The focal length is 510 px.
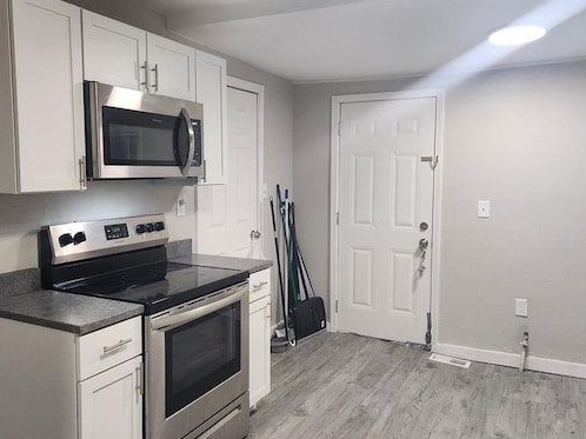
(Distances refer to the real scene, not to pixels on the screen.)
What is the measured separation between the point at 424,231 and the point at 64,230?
270 cm

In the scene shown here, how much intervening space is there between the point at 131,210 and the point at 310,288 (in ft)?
7.24

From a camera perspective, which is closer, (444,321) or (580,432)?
(580,432)

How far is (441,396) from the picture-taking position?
320cm

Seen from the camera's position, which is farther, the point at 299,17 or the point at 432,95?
the point at 432,95

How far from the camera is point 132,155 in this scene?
7.37ft

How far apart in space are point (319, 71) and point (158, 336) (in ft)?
8.44

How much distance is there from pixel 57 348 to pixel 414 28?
230cm

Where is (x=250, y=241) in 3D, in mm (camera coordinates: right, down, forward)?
(-327, 169, 3847)

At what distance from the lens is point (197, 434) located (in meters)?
2.28

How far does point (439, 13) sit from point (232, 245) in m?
2.01

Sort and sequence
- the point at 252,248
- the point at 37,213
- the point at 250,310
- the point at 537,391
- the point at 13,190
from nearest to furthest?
the point at 13,190 → the point at 37,213 → the point at 250,310 → the point at 537,391 → the point at 252,248

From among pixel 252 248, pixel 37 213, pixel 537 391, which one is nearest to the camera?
pixel 37 213

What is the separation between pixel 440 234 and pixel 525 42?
153 cm

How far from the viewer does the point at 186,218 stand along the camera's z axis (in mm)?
3103

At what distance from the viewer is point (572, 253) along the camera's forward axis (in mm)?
3512

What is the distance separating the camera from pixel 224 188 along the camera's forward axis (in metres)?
3.48

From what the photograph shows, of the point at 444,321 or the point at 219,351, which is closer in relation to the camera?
the point at 219,351

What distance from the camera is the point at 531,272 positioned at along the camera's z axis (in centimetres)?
364

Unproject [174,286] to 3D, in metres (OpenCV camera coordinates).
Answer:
(-0.53, 0.30, 2.25)

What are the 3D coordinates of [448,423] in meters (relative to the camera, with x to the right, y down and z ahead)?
(0.87, 1.14, 2.86)

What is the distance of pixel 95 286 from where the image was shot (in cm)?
225

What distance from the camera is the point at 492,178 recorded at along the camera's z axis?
12.2 feet
